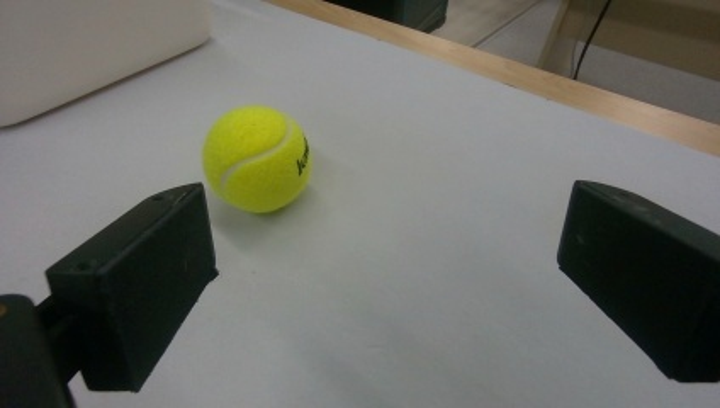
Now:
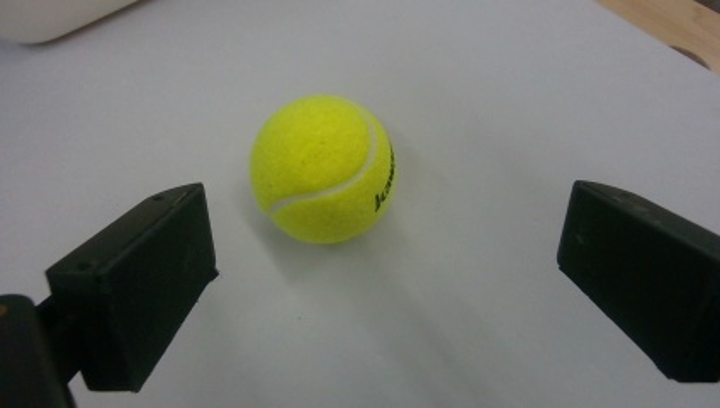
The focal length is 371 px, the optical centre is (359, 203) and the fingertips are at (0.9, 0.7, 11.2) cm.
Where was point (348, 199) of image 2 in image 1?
[277, 160]
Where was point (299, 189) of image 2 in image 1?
[241, 155]
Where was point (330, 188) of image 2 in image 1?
[263, 152]
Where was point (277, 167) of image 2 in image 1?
[224, 145]
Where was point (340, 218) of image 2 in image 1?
[273, 175]
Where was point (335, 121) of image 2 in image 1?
[261, 113]
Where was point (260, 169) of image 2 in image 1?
[211, 151]
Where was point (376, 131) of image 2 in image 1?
[290, 120]
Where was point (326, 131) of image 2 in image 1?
[256, 118]
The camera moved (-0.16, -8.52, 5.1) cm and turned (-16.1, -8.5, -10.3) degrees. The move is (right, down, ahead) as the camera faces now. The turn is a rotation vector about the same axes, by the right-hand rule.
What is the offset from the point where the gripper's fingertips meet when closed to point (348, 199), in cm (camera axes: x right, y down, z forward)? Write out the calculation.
Same point in image 1: (277, 160)
Lens distortion: small
Corrected for the turn = (277, 160) rotated by (16.1, 8.5, 10.3) degrees = (348, 40)
Shift in y = 40 - 199 = -159 px
Pixels from centre = 40 - 203 = -163 px
Depth = (focal length * move down - pixels from centre * move ahead) / shift = (371 * (-8.52) - (-163) * 5.1) / (-159) = (-3160.92 - (-831.3)) / (-159) = -2329.62 / (-159) = 14.7 cm
Right of the camera = (x - centre x) * depth / focal length = (348 - 359) * 14.7 / 371 = -0.4 cm
Down from the camera = (y - centre y) * depth / focal length = (199 - 203) * 14.7 / 371 = -0.2 cm
From the fingertips = (right, down, depth) - fingertips = (-0.4, -0.2, 14.7) - (0.9, 0.7, 11.2) = (-1.3, -0.9, 3.5) cm
Between the fingers? no
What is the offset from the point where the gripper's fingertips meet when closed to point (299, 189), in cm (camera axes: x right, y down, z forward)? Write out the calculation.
Same point in image 1: (241, 155)
Lens distortion: small
Corrected for the turn = (241, 155) rotated by (16.1, 8.5, 10.3) degrees = (312, 29)
Shift in y = 29 - 189 = -160 px
Pixels from centre = 29 - 203 = -174 px
Depth = (focal length * move down - pixels from centre * move ahead) / shift = (371 * (-8.52) - (-174) * 5.1) / (-160) = (-3160.92 - (-887.4)) / (-160) = -2273.52 / (-160) = 14.2 cm
Right of the camera = (x - centre x) * depth / focal length = (299 - 359) * 14.2 / 371 = -2.3 cm
Down from the camera = (y - centre y) * depth / focal length = (189 - 203) * 14.2 / 371 = -0.5 cm
From the fingertips = (right, down, depth) - fingertips = (-2.3, -0.5, 14.2) - (0.9, 0.7, 11.2) = (-3.2, -1.2, 3.0) cm
Between the fingers? no
